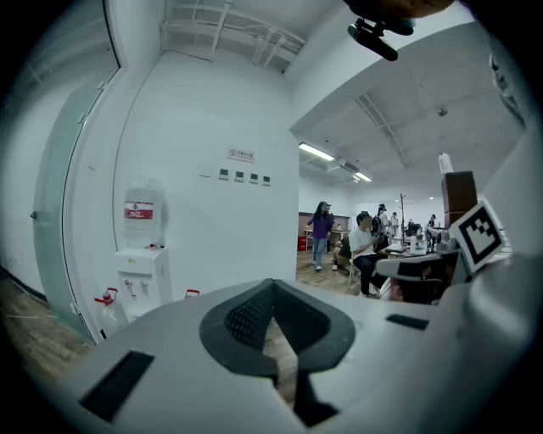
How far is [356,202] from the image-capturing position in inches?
224.52

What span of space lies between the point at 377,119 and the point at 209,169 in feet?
13.372

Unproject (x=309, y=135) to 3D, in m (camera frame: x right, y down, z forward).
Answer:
(1.165, -2.595, 3.573)

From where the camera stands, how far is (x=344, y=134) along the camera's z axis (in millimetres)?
3257

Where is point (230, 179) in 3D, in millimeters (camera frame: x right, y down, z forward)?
(-372, -336, 1082)

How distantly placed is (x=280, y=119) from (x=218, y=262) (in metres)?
1.717

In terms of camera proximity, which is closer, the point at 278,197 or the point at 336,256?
the point at 278,197

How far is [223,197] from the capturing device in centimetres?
105.4

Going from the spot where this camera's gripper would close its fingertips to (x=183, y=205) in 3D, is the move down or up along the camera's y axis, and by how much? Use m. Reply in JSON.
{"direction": "up", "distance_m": 0.145}

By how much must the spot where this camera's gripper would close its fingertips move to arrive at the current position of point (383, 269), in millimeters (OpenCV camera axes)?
(166, 28, 45)

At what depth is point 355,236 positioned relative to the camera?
183.9cm

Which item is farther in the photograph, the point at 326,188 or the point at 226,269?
the point at 326,188

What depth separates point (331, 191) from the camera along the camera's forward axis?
5309 millimetres

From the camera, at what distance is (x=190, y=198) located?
92.7cm

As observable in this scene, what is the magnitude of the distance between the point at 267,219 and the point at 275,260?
43.8cm

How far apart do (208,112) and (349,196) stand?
6.442 metres

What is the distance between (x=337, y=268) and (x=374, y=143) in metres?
4.237

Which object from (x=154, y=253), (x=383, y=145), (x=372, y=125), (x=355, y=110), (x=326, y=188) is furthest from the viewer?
(x=326, y=188)

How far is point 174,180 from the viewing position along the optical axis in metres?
0.862

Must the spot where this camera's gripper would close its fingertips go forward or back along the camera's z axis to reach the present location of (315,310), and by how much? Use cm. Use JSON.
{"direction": "back", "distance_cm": 5.0}

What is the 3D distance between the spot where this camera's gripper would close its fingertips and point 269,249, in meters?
1.174

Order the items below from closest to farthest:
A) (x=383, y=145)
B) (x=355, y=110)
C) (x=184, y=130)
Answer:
(x=184, y=130), (x=355, y=110), (x=383, y=145)

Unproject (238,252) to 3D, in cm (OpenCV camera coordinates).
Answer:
(-30.0, 31.6, 110.9)

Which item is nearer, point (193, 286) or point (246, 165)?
point (193, 286)

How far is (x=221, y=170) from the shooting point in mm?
1042

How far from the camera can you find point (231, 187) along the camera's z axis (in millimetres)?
1086

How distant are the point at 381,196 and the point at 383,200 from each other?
9.12 inches
